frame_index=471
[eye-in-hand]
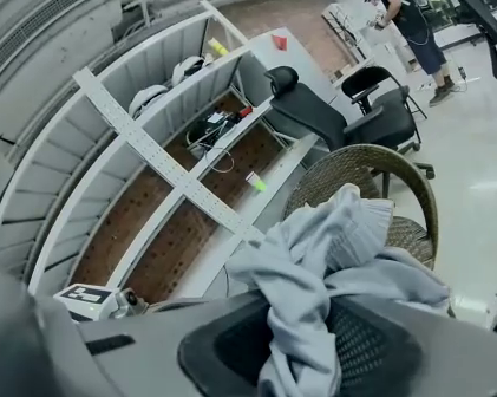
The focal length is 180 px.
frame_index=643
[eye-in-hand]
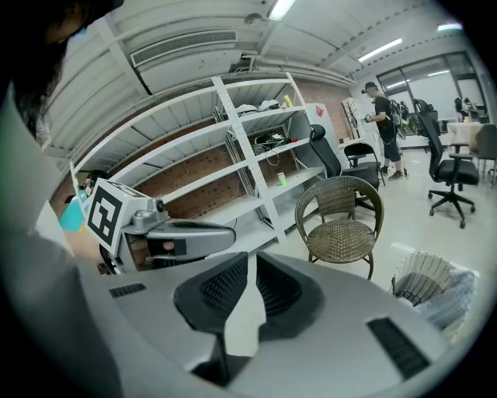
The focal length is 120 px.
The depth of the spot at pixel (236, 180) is 69.0 inches.
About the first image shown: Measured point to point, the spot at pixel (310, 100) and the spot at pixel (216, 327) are 52.9 inches apart.
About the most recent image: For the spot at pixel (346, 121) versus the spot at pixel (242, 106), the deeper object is the spot at pixel (346, 121).
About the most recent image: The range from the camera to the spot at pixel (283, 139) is 47.8 inches.
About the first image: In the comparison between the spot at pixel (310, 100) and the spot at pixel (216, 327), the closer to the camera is the spot at pixel (216, 327).
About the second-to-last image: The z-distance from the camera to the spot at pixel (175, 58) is 51.5 inches.
